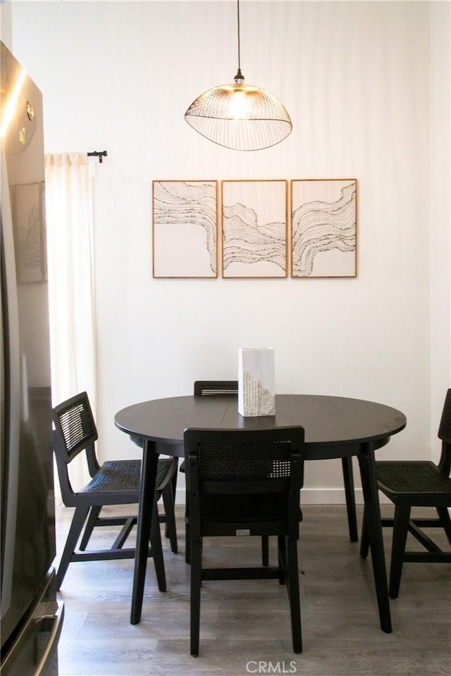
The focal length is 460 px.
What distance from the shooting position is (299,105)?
9.96 ft

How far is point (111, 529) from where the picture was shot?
2.68 m

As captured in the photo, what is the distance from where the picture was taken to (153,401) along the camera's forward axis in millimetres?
2457

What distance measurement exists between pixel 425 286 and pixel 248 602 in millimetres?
2222

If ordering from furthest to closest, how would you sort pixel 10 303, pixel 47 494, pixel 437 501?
pixel 437 501 → pixel 47 494 → pixel 10 303

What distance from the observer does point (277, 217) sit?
3070mm

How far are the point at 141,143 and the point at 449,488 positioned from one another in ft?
8.94

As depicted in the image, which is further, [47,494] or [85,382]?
[85,382]

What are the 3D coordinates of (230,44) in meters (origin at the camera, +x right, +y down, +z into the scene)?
(0.03, -1.94, 3.03)

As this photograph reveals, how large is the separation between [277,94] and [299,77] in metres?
0.18

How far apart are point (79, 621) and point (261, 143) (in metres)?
2.72

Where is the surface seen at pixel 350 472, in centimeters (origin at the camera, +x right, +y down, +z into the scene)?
(68, 73, 250)

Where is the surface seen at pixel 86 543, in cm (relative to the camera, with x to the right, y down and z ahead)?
(-69, 102, 229)

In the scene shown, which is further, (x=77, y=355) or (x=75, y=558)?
(x=77, y=355)

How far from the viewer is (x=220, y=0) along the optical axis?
9.86ft

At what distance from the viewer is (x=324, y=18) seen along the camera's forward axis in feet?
9.86

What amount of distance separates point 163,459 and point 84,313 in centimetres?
119

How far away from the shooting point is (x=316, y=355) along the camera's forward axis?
10.2 ft

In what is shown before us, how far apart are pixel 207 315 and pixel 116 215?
916 millimetres

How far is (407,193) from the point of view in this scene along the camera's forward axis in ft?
10.0

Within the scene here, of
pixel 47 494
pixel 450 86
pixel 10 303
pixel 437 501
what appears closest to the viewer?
pixel 10 303

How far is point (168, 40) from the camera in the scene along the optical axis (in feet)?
9.96

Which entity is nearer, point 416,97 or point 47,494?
point 47,494
